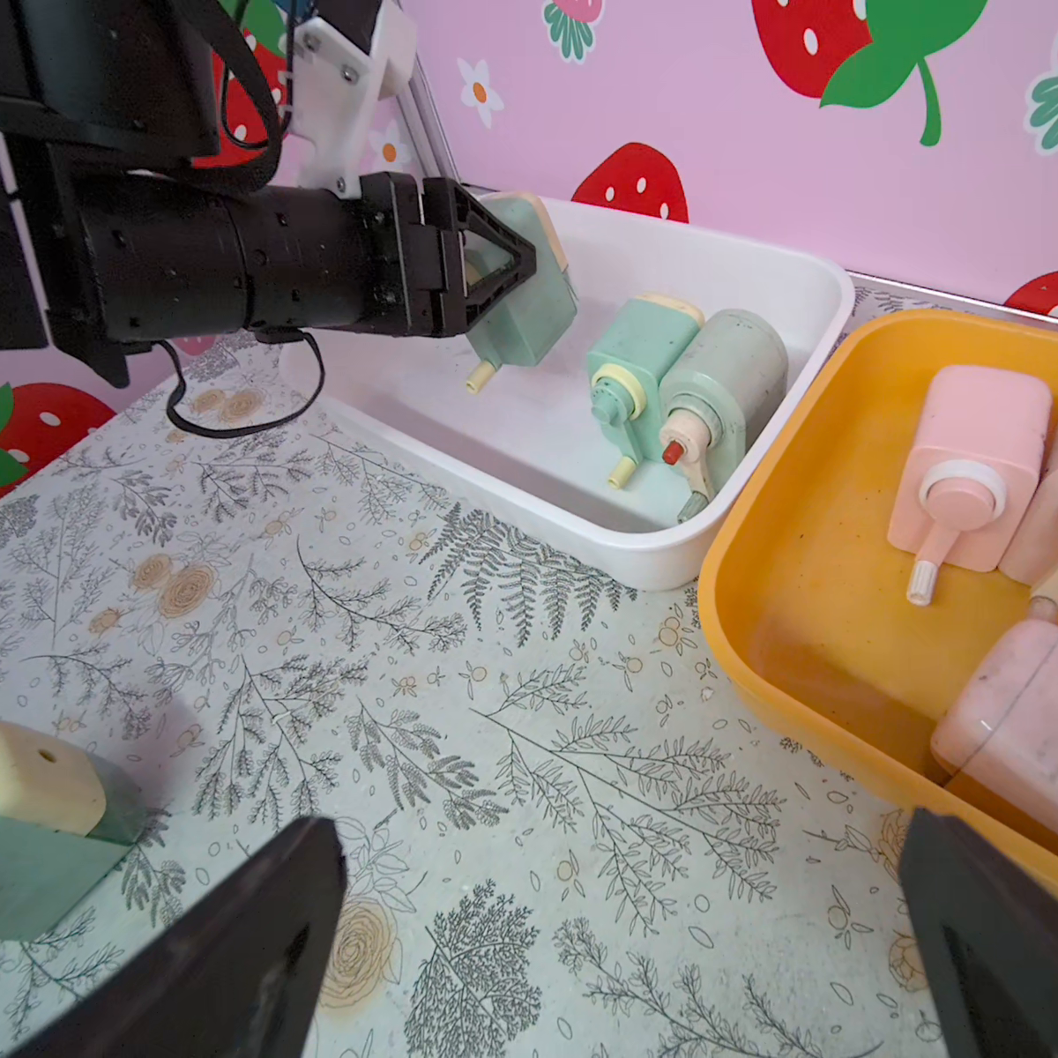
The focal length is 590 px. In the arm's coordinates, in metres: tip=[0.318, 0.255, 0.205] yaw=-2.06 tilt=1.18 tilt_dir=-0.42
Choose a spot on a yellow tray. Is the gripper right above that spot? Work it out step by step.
Yellow tray: at (790, 611)
Where the gripper would land: (692, 982)
Offset right in the image ≈ 0.065 m
Offset up in the image ≈ 0.152 m
Image right, in the arm's axes = (cos(yaw), sin(yaw)) = (cos(-2.06), sin(-2.06)) = (-0.470, -0.883)
Image up, in the arm's axes = (-sin(yaw), cos(yaw)) = (0.883, -0.470)
Move = offset right × image right + offset up × image up = 0.065 × (-0.470, -0.883) + 0.152 × (0.883, -0.470) = (0.104, -0.129) m
Goal = tip + move = (0.318, 0.255) + (0.104, -0.129) = (0.422, 0.126) m
Length of the move = √(0.104² + (-0.129)²) = 0.166 m
Lined up (within 0.02 m)? 0.166 ≥ 0.02, so no
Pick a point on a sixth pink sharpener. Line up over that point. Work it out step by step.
Sixth pink sharpener: at (972, 468)
Where the gripper would land: (692, 982)
Offset right in the image ≈ 0.143 m
Offset up in the image ≈ 0.168 m
Image right, in the arm's axes = (cos(yaw), sin(yaw)) = (cos(-2.06), sin(-2.06)) = (-0.470, -0.883)
Image up, in the arm's axes = (-sin(yaw), cos(yaw)) = (0.883, -0.470)
Move = offset right × image right + offset up × image up = 0.143 × (-0.470, -0.883) + 0.168 × (0.883, -0.470) = (0.081, -0.205) m
Goal = tip + move = (0.318, 0.255) + (0.081, -0.205) = (0.399, 0.050) m
Length of the move = √(0.081² + (-0.205)²) = 0.220 m
Lined up before moving (within 0.02 m)? 0.220 ≥ 0.02, so no
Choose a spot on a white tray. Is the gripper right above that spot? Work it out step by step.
White tray: at (514, 446)
Where the gripper would land: (692, 982)
Offset right in the image ≈ -0.107 m
Offset up in the image ≈ 0.295 m
Image right, in the arm's axes = (cos(yaw), sin(yaw)) = (cos(-2.06), sin(-2.06)) = (-0.470, -0.883)
Image up, in the arm's axes = (-sin(yaw), cos(yaw)) = (0.883, -0.470)
Move = offset right × image right + offset up × image up = -0.107 × (-0.470, -0.883) + 0.295 × (0.883, -0.470) = (0.311, -0.044) m
Goal = tip + move = (0.318, 0.255) + (0.311, -0.044) = (0.629, 0.211) m
Length of the move = √(0.311² + (-0.044)²) = 0.314 m
Lined up (within 0.02 m)? 0.314 ≥ 0.02, so no
